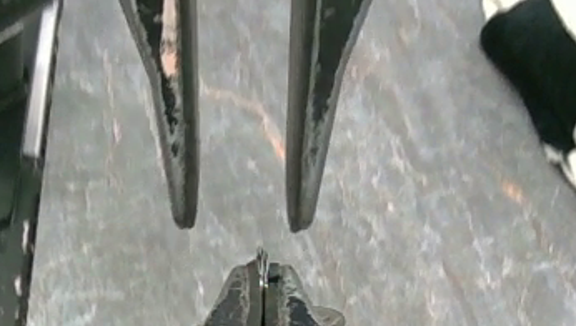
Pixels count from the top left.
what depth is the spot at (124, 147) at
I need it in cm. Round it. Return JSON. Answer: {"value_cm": 46}
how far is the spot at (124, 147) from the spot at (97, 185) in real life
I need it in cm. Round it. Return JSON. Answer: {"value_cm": 3}
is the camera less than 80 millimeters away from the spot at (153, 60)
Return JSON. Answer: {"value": false}
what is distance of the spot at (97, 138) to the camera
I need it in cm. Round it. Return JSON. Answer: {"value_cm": 46}
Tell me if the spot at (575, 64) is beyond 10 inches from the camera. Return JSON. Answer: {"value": true}
